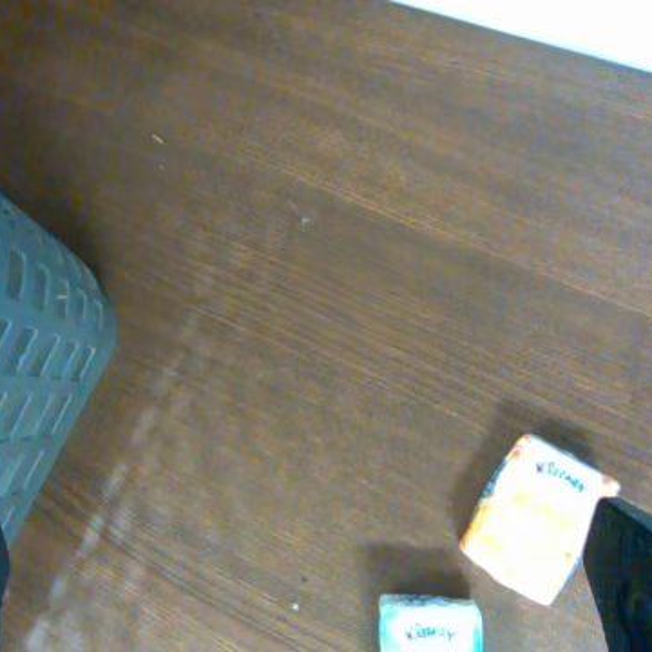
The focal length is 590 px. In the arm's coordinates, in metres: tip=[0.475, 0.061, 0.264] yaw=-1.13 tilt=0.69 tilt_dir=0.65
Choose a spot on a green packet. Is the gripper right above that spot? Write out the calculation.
Green packet: pixel (433, 623)
Going straight down, the gripper lands at: (371, 476)
Error right in the picture ≈ 0.033 m
Error up in the picture ≈ -0.075 m
Picture right, in the arm's axes = (cos(yaw), sin(yaw)) = (cos(-1.13), sin(-1.13)) = (0.427, -0.904)
Picture up, in the arm's axes = (-sin(yaw), cos(yaw)) = (0.904, 0.427)
Move = error right × picture right + error up × picture up = 0.033 × (0.427, -0.904) + (-0.075) × (0.904, 0.427) = (-0.054, -0.062) m
Goal = tip + move = (0.475, 0.061) + (-0.054, -0.062) = (0.421, -0.001) m
Length of the move = √((-0.054)² + (-0.062)²) = 0.082 m
Lined up (within 0.02 m)? 0.082 ≥ 0.02, so no
